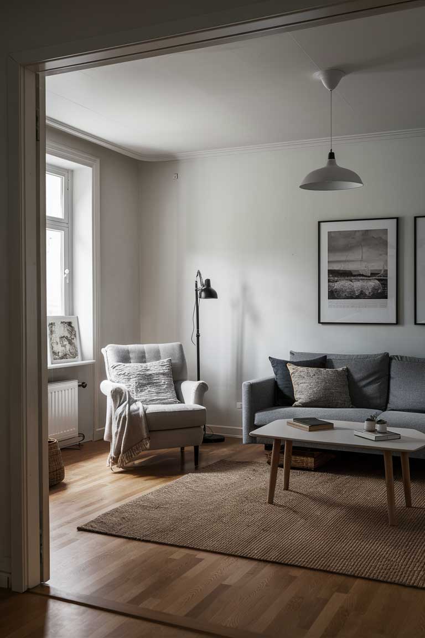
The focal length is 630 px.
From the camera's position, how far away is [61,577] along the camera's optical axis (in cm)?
282

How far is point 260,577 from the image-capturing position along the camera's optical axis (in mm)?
2809

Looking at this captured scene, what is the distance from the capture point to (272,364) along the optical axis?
5434mm

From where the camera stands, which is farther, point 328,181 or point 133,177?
point 133,177

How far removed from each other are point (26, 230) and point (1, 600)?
5.07ft

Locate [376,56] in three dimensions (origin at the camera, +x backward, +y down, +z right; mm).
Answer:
(-3816, -1597, 996)

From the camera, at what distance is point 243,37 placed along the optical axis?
2342 mm

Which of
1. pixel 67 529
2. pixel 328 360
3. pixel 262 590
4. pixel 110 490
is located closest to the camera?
pixel 262 590

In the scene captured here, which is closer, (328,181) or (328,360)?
(328,181)

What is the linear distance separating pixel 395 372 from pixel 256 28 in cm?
355

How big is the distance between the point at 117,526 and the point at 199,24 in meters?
2.58

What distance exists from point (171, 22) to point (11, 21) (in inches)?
30.9

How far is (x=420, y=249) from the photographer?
541cm

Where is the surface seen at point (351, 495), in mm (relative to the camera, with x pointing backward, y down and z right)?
(-4074, 1147, 905)

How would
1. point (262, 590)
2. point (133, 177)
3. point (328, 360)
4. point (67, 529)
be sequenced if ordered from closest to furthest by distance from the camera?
1. point (262, 590)
2. point (67, 529)
3. point (328, 360)
4. point (133, 177)

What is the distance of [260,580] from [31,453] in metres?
1.15

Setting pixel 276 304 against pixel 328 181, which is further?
pixel 276 304

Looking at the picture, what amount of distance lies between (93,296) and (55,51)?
3.40m

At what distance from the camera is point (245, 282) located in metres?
6.08

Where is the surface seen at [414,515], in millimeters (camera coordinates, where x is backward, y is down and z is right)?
(-3666, 1148, 1184)

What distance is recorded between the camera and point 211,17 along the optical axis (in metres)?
2.29

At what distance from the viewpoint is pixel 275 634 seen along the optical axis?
7.54 feet

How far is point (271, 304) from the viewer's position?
19.6ft
